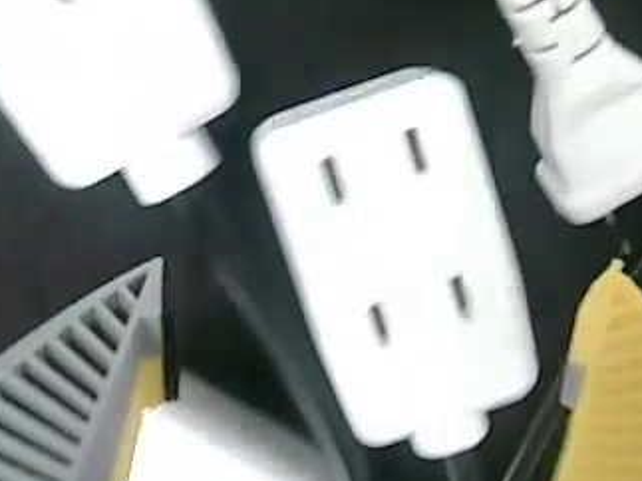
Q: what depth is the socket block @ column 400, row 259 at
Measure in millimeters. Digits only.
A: 114
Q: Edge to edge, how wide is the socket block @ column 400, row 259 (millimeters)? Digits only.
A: 28
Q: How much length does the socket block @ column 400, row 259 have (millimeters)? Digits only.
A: 51
